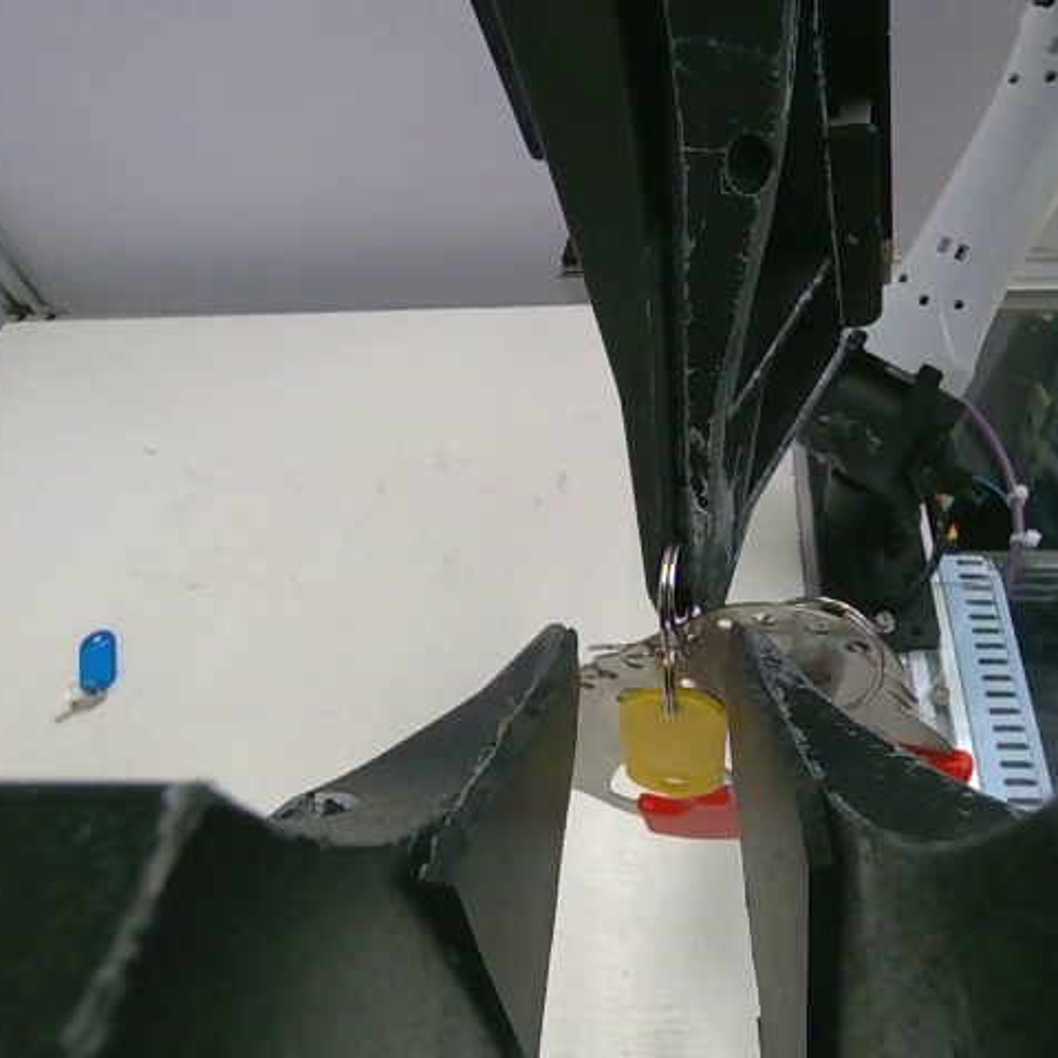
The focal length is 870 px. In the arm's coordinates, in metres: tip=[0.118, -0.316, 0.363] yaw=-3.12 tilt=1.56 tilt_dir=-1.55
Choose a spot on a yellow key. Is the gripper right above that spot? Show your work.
Yellow key: pixel (671, 750)
Where the gripper would land: (663, 705)
Gap right in the image ≈ 0.001 m
Gap up in the image ≈ -0.004 m
Image right, in the arm's axes = (cos(yaw), sin(yaw)) = (cos(-3.12), sin(-3.12)) = (-1.000, -0.022)
Image up, in the arm's axes = (-sin(yaw), cos(yaw)) = (0.022, -1.000)
Move = gap right * image right + gap up * image up = 0.001 * (-1.000, -0.022) + (-0.004) * (0.022, -1.000) = (-0.001, 0.004) m
Goal = tip + move = (0.118, -0.316) + (-0.001, 0.004) = (0.117, -0.312) m
Length of the move = sqrt((-0.001)^2 + 0.004^2) = 0.004 m
Lined up (within 0.02 m)? 0.004 < 0.02, so yes
